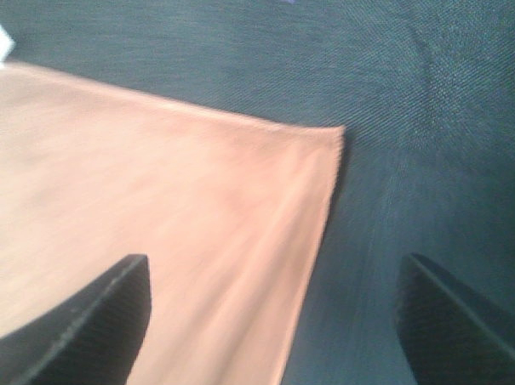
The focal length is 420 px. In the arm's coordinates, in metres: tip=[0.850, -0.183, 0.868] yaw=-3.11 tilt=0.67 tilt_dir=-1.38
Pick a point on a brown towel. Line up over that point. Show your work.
Brown towel: at (116, 172)
Where the gripper would land: (293, 294)
Offset right in the picture ~ -0.103 m
Offset up in the picture ~ 0.069 m
Picture right, in the arm's axes = (cos(yaw), sin(yaw)) = (cos(-3.11), sin(-3.11)) = (-1.000, -0.032)
Picture up, in the arm's axes = (-sin(yaw), cos(yaw)) = (0.032, -1.000)
Move = offset right * picture right + offset up * picture up = -0.103 * (-1.000, -0.032) + 0.069 * (0.032, -1.000) = (0.105, -0.066) m
Goal = tip + move = (0.850, -0.183) + (0.105, -0.066) = (0.955, -0.249) m
Length of the move = sqrt(0.105**2 + (-0.066)**2) = 0.124 m
Lined up to begin with (within 0.02 m)? 0.124 >= 0.02, so no
